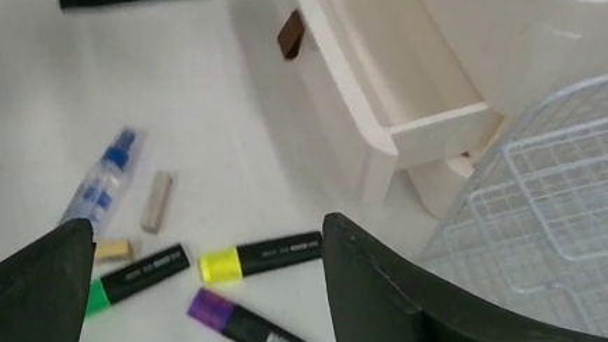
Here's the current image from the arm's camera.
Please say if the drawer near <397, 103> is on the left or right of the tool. right
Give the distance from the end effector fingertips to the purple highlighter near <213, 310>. 30.3 cm
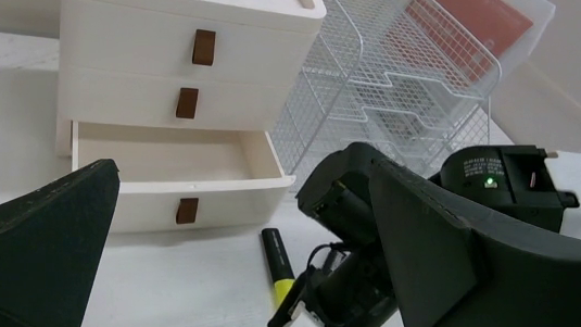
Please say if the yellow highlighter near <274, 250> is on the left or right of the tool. right
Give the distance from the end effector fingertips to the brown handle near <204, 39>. 29.6 cm
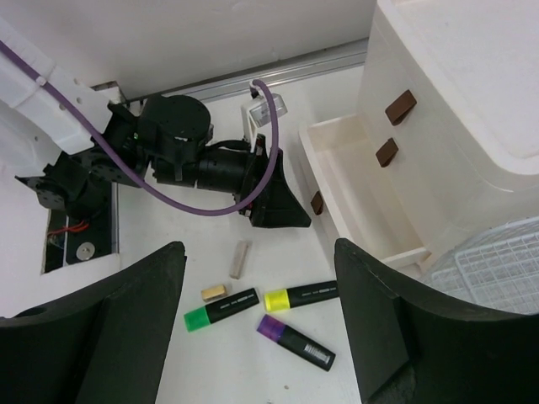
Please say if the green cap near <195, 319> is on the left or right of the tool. left
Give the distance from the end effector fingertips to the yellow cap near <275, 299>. 32.5 cm
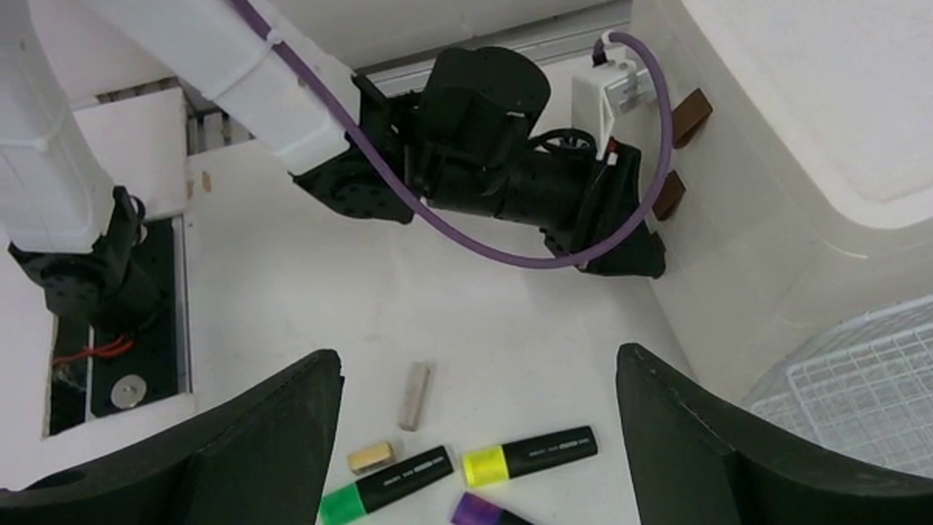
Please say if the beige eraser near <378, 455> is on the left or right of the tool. left
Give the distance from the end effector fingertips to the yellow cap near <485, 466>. 34.1 cm
